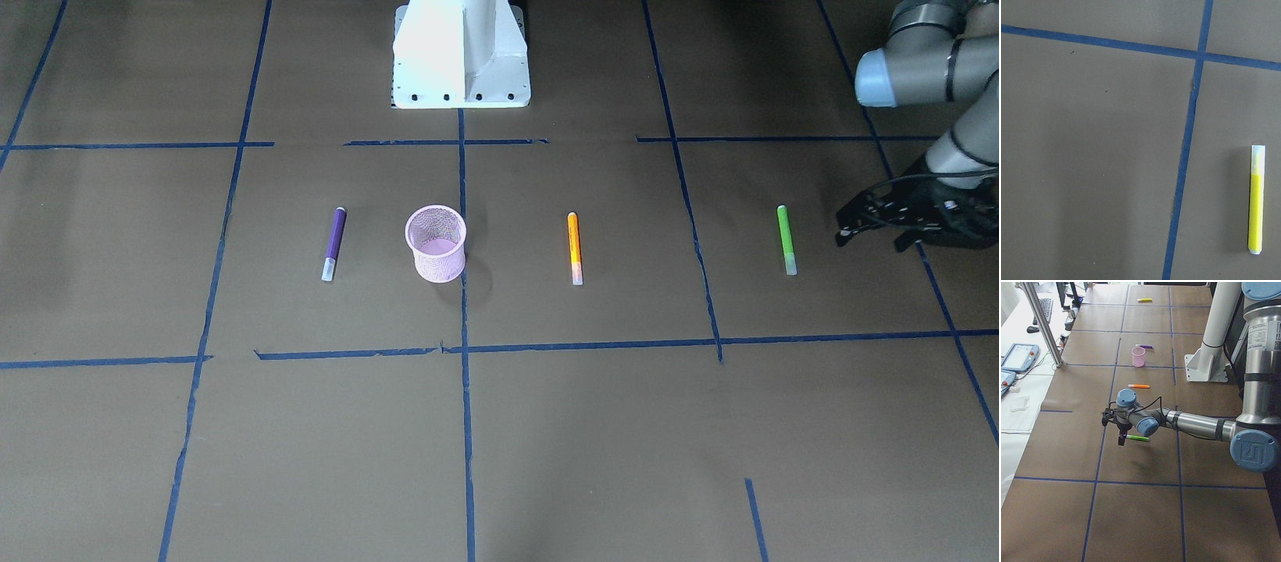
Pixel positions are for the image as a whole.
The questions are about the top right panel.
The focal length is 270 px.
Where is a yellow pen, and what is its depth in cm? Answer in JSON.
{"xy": [1256, 201], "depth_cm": 33.2}
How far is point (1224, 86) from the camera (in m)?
0.336
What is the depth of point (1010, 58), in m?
0.342
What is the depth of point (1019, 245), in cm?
34.8
